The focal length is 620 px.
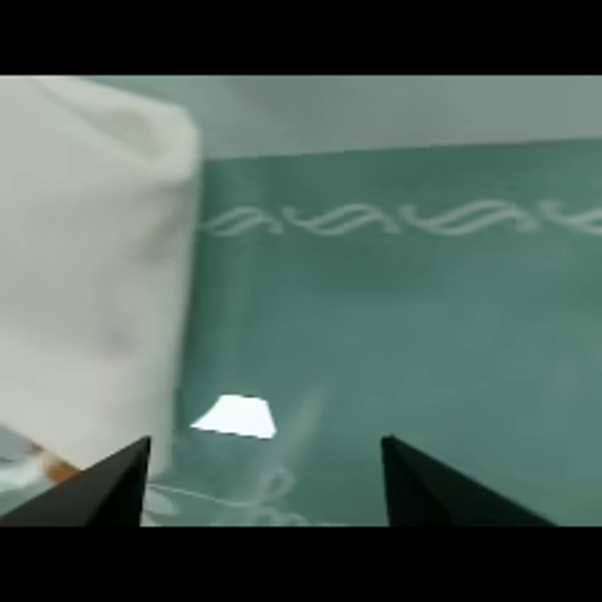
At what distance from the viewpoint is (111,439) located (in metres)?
0.286

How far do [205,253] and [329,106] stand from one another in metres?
0.070

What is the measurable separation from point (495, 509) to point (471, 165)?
0.092 metres

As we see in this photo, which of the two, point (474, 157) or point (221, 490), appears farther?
point (221, 490)

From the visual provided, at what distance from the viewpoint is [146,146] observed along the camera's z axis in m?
0.211

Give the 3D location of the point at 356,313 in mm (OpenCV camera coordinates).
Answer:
(31, -7, 203)

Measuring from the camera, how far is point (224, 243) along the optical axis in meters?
0.217

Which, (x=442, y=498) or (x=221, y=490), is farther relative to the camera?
(x=221, y=490)

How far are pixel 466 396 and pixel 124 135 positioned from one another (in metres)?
0.144

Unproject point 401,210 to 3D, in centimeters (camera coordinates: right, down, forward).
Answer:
(4.2, -3.7, 18.4)

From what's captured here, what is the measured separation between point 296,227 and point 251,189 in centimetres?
2.0

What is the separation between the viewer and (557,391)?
0.184 metres

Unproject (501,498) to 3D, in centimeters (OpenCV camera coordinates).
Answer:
(5.7, 3.9, 14.7)

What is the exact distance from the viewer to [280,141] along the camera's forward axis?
0.191 meters

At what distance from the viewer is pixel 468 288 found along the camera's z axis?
18.5cm

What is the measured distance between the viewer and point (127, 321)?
0.248m

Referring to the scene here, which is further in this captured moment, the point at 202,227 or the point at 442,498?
the point at 202,227

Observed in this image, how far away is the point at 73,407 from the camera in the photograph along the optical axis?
286 millimetres

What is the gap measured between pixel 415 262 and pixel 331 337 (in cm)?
4.0

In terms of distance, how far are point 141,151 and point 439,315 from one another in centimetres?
11.4

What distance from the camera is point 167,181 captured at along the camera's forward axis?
210 mm
